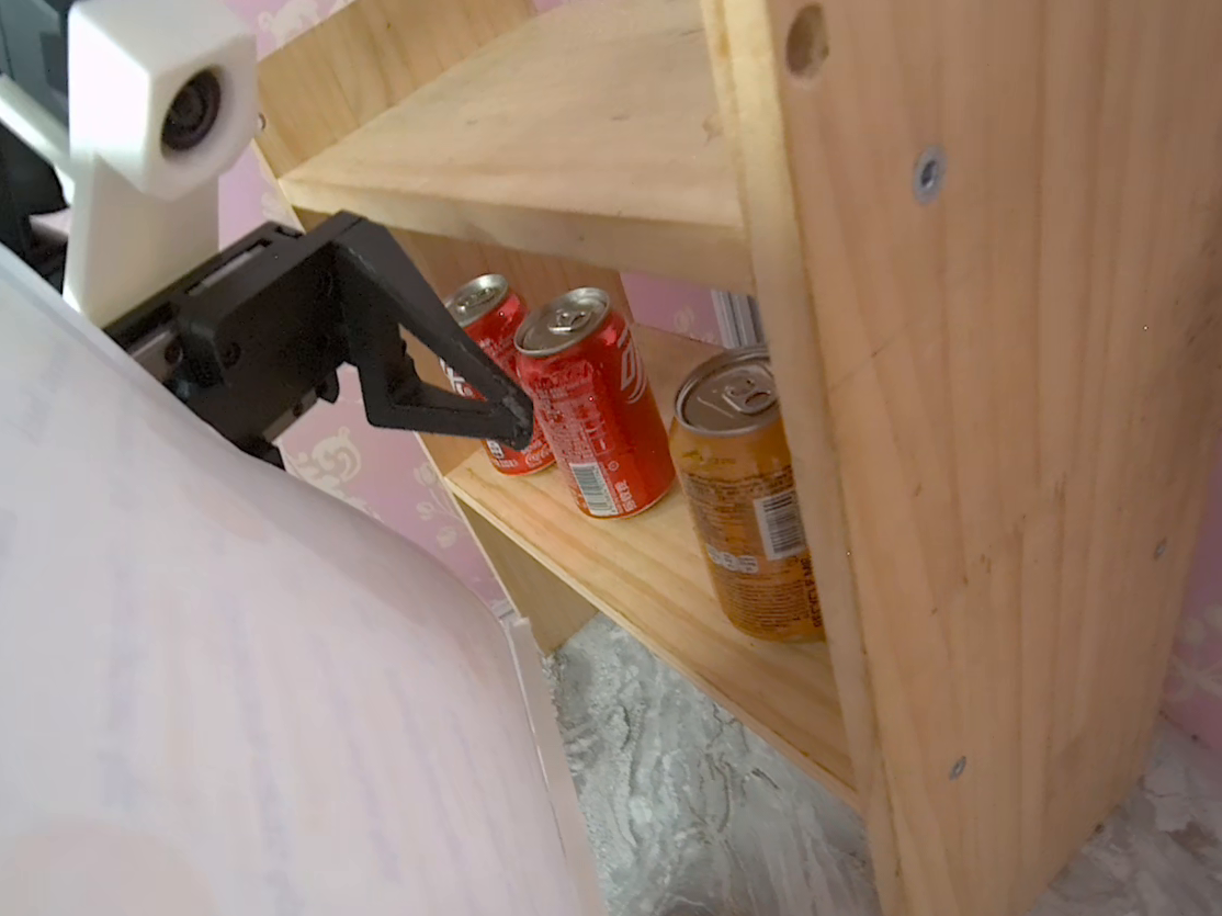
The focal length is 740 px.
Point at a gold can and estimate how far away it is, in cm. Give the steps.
Position in the image: (730, 428)
Opposite edges: (710, 359), (774, 640)
Apparent size = √((774 − 710)² + (640 − 359)²) = 288 px
Real size ≈ 11.8 cm
Depth = focal length × real size ÷ apparent size = 740 × 11.8 ÷ 288 = 30.3 cm
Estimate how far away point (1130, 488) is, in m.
0.266
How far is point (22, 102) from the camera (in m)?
0.171
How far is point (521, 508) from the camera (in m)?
0.503
